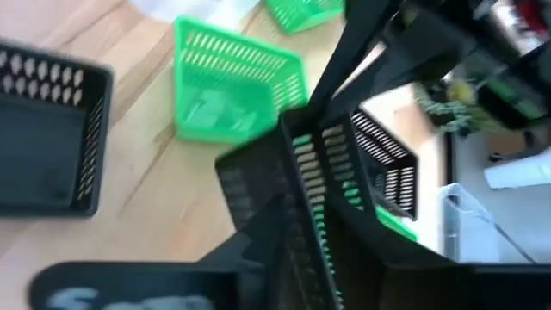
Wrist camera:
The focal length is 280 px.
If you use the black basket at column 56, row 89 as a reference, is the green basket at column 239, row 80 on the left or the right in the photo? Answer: right
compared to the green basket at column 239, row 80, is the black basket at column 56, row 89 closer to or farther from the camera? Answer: closer
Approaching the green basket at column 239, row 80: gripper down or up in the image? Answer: up
